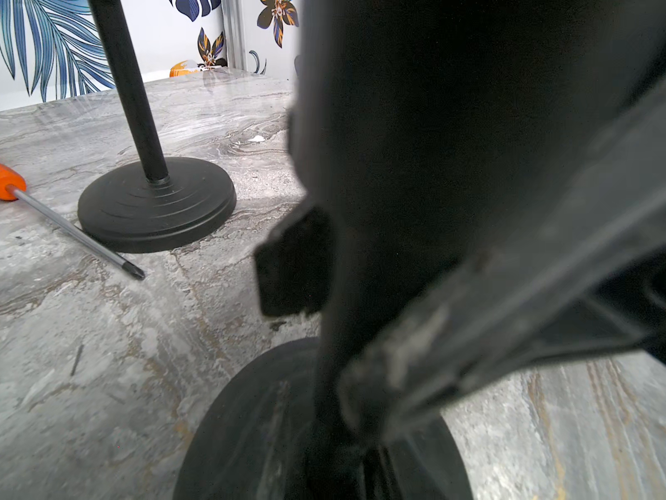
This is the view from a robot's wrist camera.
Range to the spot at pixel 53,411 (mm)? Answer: 121 mm
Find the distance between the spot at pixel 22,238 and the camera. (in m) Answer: 0.187 m
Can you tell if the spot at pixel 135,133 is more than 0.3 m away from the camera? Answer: No
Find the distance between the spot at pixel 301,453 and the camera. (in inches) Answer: 2.7 in
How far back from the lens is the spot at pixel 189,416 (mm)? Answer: 125 mm
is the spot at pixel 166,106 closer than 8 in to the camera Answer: No
